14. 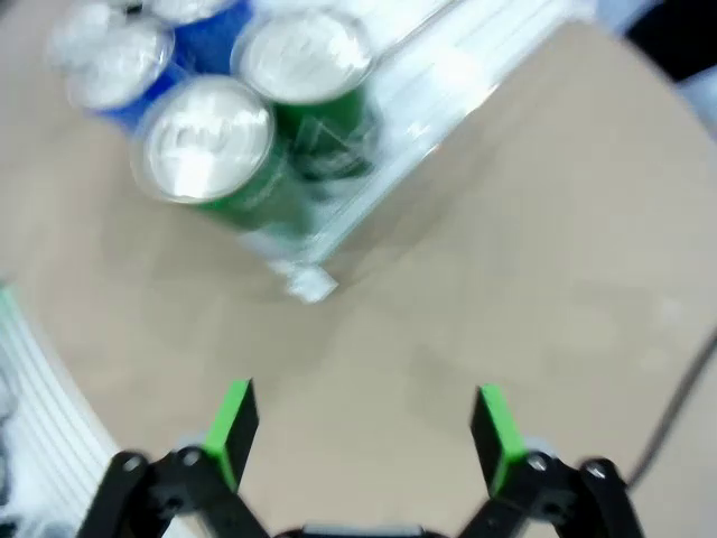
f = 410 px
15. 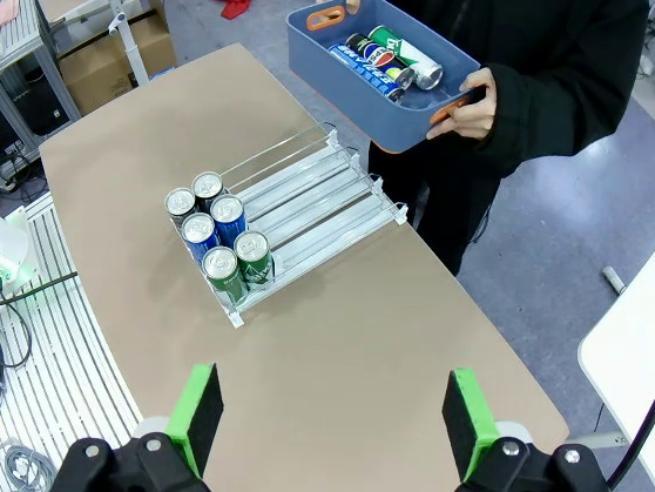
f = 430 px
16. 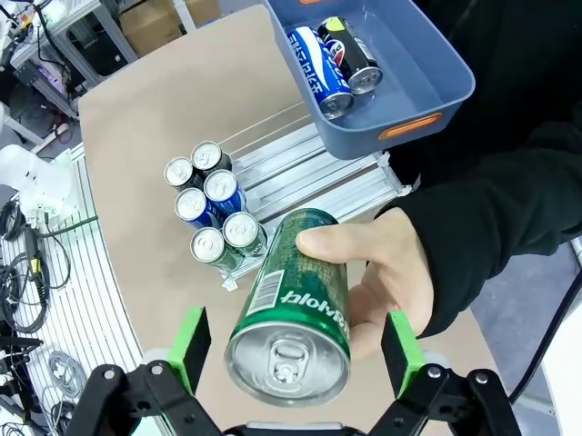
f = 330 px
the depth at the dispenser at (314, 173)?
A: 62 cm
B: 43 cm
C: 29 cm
A: 62 cm
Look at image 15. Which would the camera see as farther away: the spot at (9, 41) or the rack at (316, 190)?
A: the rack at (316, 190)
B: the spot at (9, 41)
B: the spot at (9, 41)
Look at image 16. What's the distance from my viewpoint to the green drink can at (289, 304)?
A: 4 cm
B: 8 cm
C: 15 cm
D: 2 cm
C: 15 cm
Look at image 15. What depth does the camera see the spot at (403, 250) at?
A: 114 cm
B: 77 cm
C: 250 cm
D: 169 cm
B: 77 cm
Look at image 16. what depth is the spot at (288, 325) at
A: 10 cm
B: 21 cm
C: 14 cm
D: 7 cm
C: 14 cm
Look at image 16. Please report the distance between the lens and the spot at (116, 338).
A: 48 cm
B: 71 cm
B: 71 cm
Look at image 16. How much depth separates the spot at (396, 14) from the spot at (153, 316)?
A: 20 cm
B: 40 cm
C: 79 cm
A: 20 cm
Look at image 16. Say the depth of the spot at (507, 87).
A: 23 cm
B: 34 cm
B: 34 cm
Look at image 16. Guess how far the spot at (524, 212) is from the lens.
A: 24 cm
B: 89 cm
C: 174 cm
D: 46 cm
A: 24 cm
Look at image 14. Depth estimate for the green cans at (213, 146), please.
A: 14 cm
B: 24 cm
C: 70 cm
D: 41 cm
A: 14 cm
